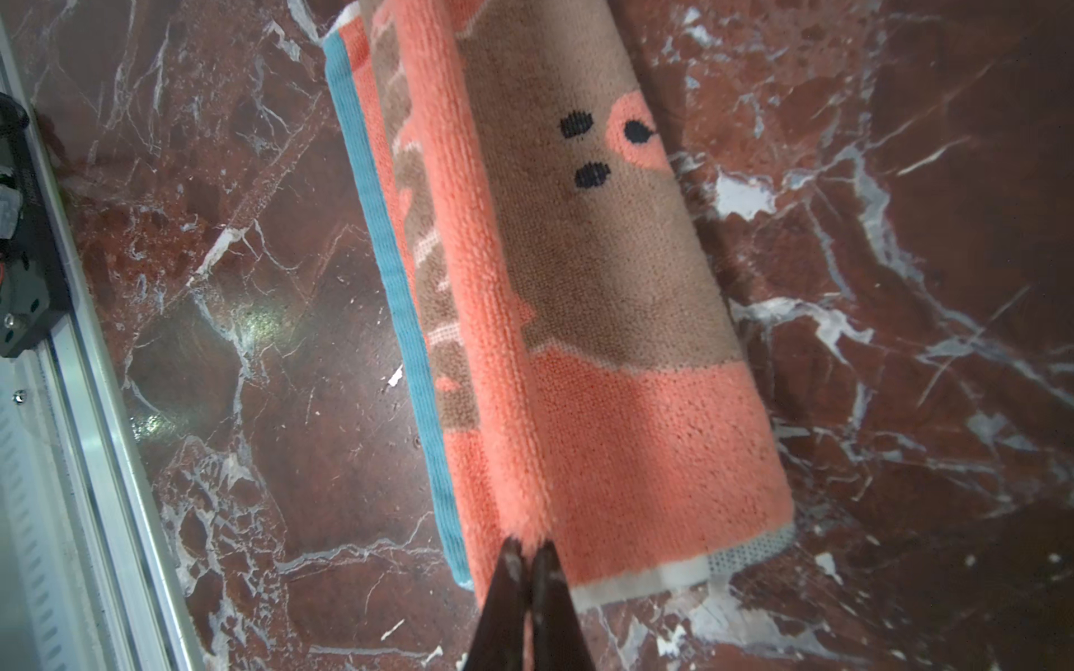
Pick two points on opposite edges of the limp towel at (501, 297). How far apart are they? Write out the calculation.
Physical size ≈ 13.1 cm
Edge pixels: (395, 324), (700, 248)
Size in pixels = √((700 − 395)² + (324 − 248)²) = 314 px
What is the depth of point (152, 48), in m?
0.253
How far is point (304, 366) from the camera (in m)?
0.197
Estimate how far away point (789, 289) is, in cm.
13.2
